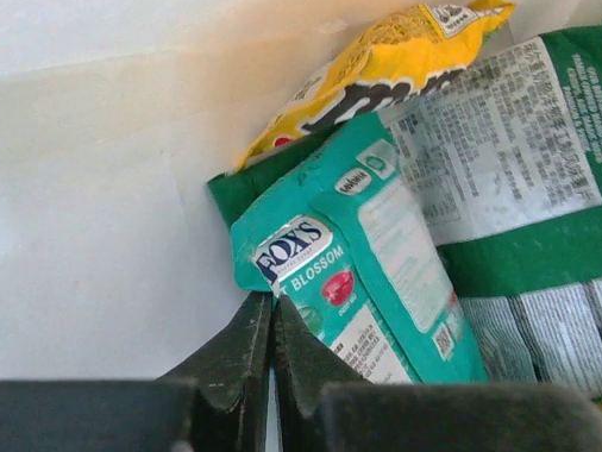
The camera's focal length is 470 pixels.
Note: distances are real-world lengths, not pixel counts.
Straight-line distance, the spot at (x=137, y=244) to the spot at (x=330, y=265): 75 mm.
From where the picture was taken, the spot at (x=340, y=341) is about 157 mm away.
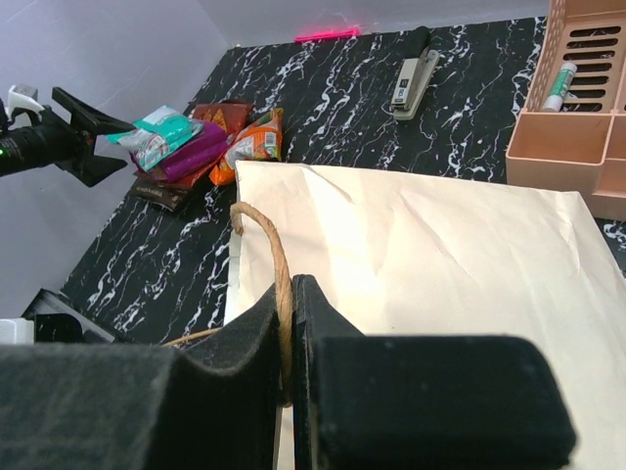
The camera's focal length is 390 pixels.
Straight-line distance, the spot at (x=274, y=25) to the spot at (x=49, y=226): 651 mm.
From where the picture was taken, the spot at (x=274, y=25) is about 881 mm away.
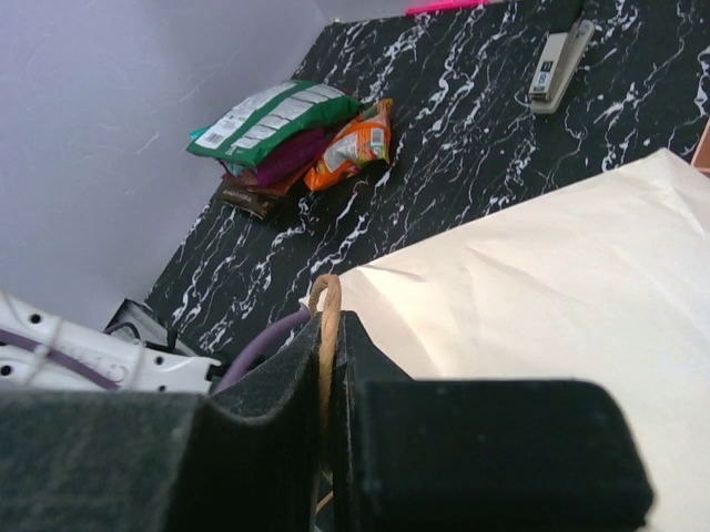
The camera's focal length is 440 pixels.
Straight-line distance, the spot at (x=210, y=81) to the spot at (x=494, y=167): 579 mm.
From where the picture was taken, the spot at (x=454, y=235) is about 529 mm away.
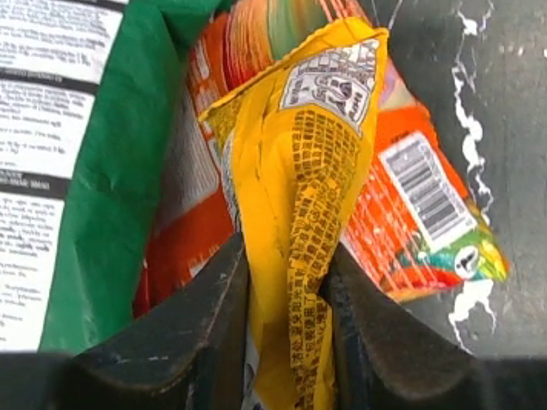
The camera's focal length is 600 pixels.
Straight-line distance, the spot at (x=460, y=108) to the spot at (x=157, y=370): 176 mm.
From where the picture was taken, the spot at (x=331, y=192) is about 127 mm away.
